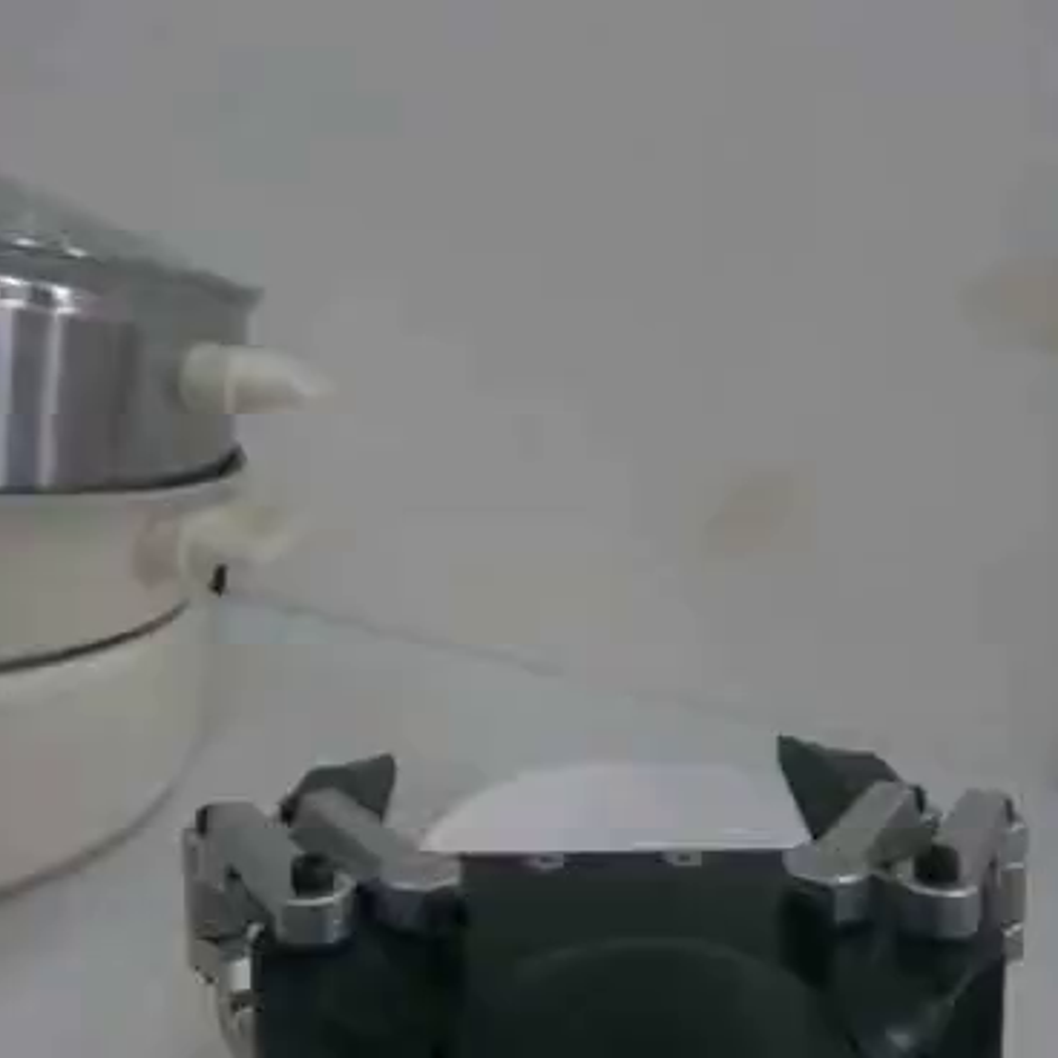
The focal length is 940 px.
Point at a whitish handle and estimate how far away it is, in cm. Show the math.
Location: (237, 380)
Edge pixels: (179, 379), (323, 379)
Apparent size = 323 - 179 = 144 px
Physical size ≈ 5.0 cm
Depth = focal length * physical size / apparent size = 940 * 5.0 / 144 = 32.6 cm
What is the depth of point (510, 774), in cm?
49.8
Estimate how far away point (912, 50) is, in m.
0.569
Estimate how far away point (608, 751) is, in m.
0.552
